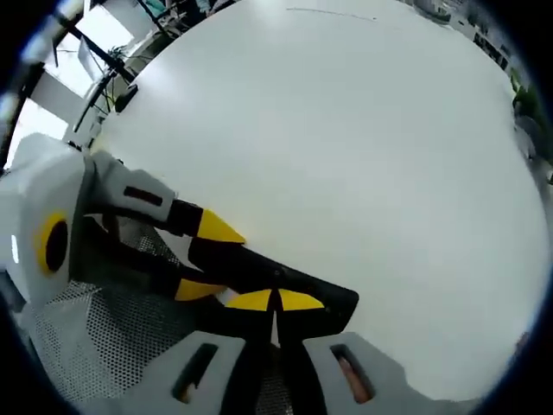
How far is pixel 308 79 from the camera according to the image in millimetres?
184

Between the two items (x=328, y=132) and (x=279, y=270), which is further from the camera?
(x=328, y=132)

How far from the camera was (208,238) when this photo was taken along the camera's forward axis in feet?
0.455

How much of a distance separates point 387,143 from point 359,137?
29mm

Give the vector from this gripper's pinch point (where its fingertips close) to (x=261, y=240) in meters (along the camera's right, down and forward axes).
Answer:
(-0.024, -0.026, 0.030)

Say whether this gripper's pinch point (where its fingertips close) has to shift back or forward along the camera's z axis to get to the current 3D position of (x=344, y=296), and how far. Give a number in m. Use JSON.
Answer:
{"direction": "back", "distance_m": 0.021}

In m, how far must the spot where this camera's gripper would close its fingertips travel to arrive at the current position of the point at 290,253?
0.027

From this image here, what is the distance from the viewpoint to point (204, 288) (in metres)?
0.134

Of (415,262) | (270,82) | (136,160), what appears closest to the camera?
(415,262)

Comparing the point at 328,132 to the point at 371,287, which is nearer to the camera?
the point at 371,287

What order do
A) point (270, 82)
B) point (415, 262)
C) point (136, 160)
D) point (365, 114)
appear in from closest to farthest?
1. point (415, 262)
2. point (365, 114)
3. point (270, 82)
4. point (136, 160)

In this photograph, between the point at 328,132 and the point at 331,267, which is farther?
the point at 328,132

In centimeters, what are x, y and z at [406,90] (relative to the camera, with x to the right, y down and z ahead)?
(16.6, -14.9, 15.0)

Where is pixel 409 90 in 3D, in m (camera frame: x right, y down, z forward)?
(0.171, -0.150, 0.149)

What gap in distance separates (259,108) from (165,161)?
5.69 inches

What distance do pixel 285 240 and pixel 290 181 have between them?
5.2 centimetres

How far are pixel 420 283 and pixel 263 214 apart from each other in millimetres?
160

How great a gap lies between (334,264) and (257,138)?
142 mm

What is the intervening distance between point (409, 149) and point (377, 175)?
51mm

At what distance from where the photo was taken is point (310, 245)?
147mm

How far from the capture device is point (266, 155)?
0.571ft

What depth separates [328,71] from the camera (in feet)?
0.594

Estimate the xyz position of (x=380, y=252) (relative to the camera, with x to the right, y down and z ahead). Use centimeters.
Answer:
(8.7, 3.7, 13.0)

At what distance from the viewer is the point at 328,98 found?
17.2 cm

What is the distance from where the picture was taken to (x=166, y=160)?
213 mm

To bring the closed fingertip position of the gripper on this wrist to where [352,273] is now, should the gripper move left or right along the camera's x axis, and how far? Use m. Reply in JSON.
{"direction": "right", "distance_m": 0.052}

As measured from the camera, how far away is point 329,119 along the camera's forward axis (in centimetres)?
16.6
